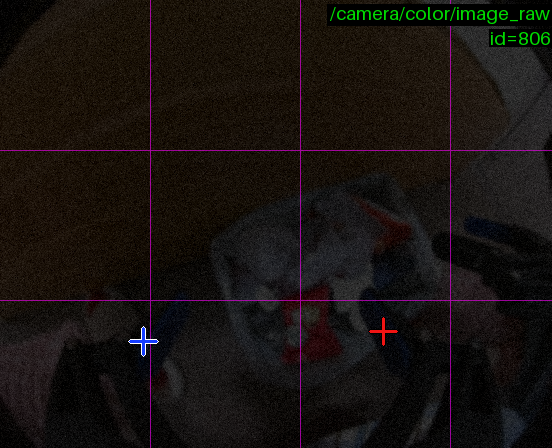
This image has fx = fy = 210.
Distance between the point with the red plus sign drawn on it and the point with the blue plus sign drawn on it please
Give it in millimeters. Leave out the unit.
97
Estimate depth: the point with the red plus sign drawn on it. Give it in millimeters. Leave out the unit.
75
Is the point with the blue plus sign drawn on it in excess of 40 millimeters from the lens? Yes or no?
yes
